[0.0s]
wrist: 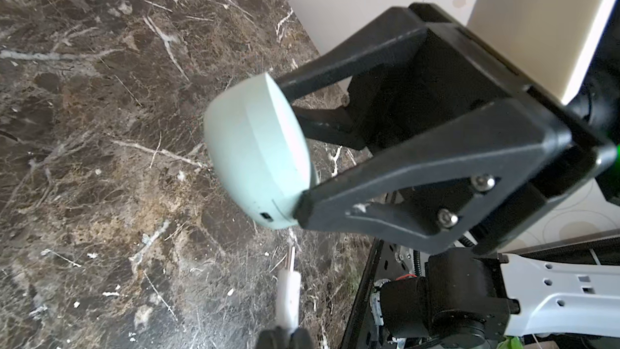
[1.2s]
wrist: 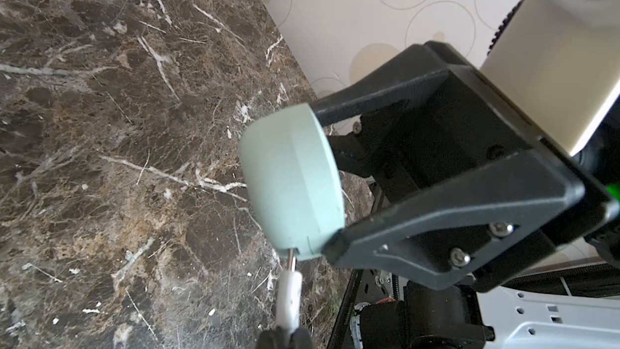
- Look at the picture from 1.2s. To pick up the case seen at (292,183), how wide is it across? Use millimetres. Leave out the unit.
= 27
